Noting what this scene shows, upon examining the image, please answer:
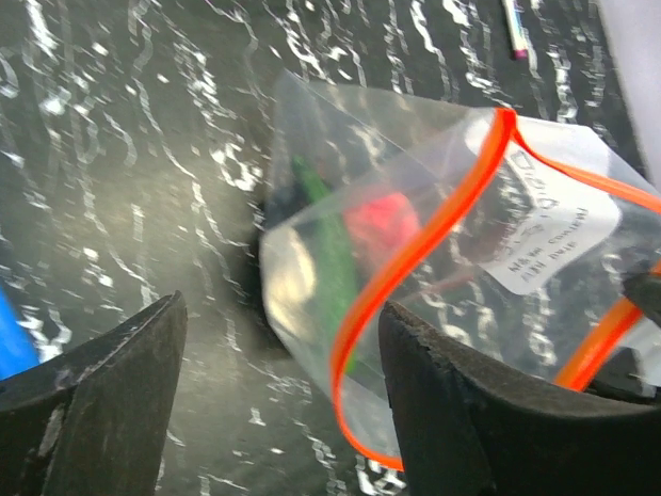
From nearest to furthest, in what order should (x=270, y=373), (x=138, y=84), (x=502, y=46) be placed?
1. (x=138, y=84)
2. (x=270, y=373)
3. (x=502, y=46)

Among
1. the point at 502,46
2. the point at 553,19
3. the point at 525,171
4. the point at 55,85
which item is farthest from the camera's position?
the point at 553,19

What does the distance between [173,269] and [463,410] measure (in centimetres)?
30.4

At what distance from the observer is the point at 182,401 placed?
34.4 cm

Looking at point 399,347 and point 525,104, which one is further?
point 525,104

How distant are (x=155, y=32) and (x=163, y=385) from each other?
318mm

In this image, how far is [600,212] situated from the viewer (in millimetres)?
190

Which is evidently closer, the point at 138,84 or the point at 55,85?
the point at 55,85

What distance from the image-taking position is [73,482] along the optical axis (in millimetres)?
70

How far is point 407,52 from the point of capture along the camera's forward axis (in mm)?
461

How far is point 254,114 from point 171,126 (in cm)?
7.1

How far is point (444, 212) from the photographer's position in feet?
0.54

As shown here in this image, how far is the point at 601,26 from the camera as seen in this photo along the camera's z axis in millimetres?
607

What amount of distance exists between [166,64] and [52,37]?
0.08 metres

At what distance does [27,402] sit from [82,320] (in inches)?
11.28

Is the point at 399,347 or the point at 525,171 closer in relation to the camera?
the point at 399,347

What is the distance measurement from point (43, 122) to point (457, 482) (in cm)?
34.4

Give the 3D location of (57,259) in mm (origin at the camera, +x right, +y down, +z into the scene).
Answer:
(-193, 8, 307)

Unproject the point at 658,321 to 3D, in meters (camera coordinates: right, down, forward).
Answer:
(0.132, 0.030, 0.198)

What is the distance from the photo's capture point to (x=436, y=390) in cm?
9.1

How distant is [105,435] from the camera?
0.08 metres

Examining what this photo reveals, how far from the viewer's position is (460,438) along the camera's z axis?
0.08 metres

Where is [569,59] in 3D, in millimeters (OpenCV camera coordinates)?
(284, -225, 575)
